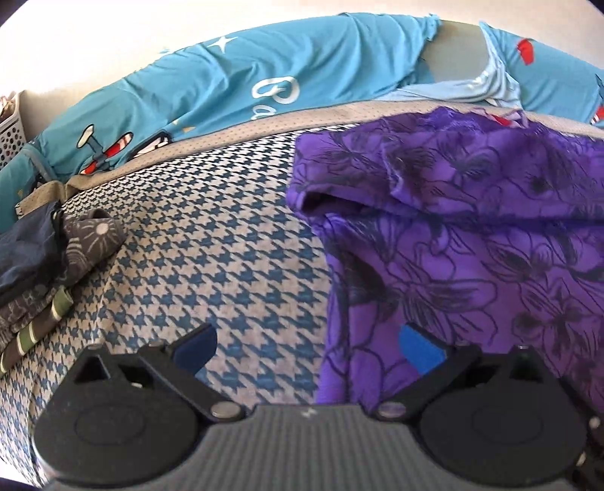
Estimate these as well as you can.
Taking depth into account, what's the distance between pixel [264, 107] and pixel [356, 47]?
I get 6.8 in.
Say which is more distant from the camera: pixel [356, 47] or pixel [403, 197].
Looks like pixel [356, 47].
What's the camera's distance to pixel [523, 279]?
Around 6.7 in.
